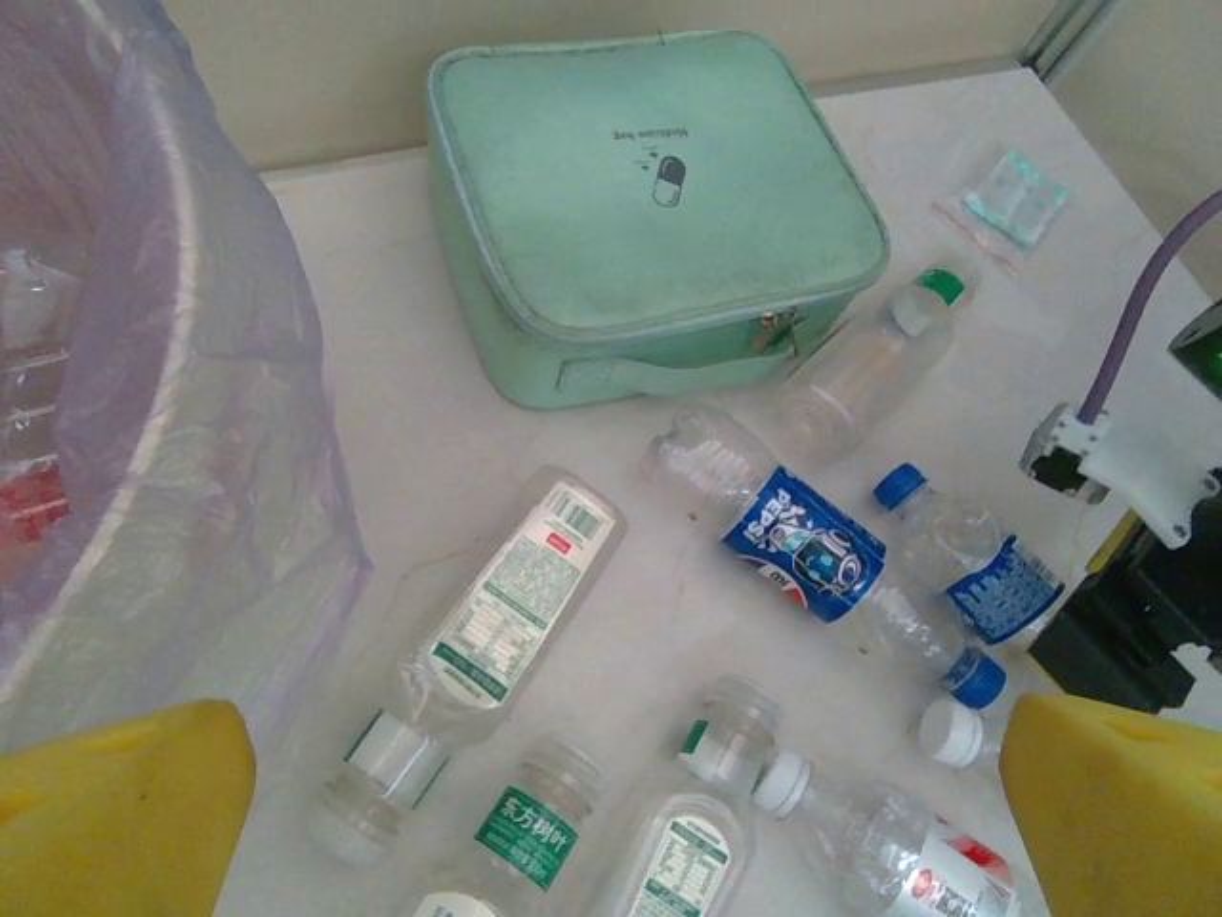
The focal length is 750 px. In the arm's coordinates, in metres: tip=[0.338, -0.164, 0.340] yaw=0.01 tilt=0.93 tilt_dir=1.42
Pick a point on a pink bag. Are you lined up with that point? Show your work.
Pink bag: pixel (247, 442)
Going straight down, the gripper lands at: (499, 807)
Offset right in the picture ~ -0.063 m
Offset up in the picture ~ 0.054 m
Picture right, in the arm's axes = (cos(yaw), sin(yaw)) = (cos(0.01), sin(0.01)) = (1.000, 0.010)
Picture up, in the arm's axes = (-sin(yaw), cos(yaw)) = (-0.010, 1.000)
Move = offset right * picture right + offset up * picture up = -0.063 * (1.000, 0.010) + 0.054 * (-0.010, 1.000) = (-0.064, 0.053) m
Target = tip + move = (0.338, -0.164) + (-0.064, 0.053) = (0.274, -0.111) m
Length of the move = sqrt((-0.064)**2 + 0.053**2) = 0.083 m
Lined up (within 0.02 m)? 0.083 >= 0.02, so no
